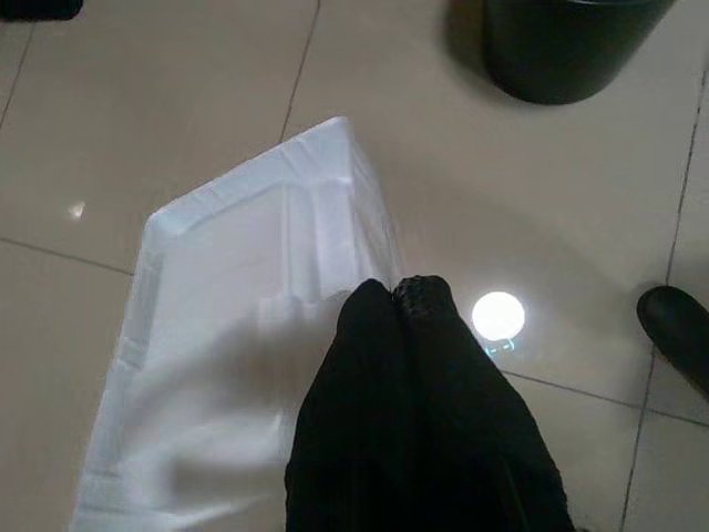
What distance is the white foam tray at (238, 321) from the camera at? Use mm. 132 millimetres
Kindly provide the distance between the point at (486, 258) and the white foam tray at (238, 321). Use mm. 540 millimetres
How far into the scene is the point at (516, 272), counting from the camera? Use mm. 618 millimetres
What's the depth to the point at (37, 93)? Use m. 0.858 metres
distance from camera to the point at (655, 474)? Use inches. 21.7 inches
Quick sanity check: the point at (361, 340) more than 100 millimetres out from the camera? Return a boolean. false
